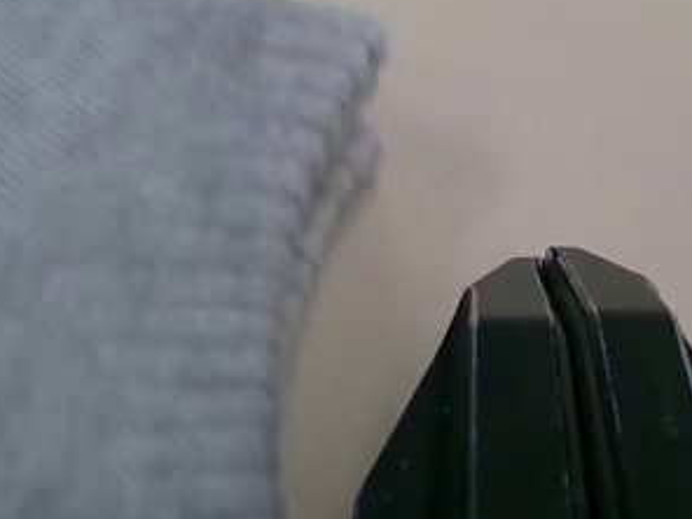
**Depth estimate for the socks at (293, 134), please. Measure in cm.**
Maybe 10 cm.

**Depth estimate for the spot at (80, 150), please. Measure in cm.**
Maybe 10 cm.

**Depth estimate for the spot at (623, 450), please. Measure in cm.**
Maybe 6 cm.

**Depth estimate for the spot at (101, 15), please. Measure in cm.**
Maybe 12 cm.

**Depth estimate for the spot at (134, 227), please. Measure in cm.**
Maybe 9 cm.

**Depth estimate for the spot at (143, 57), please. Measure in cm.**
Maybe 11 cm.

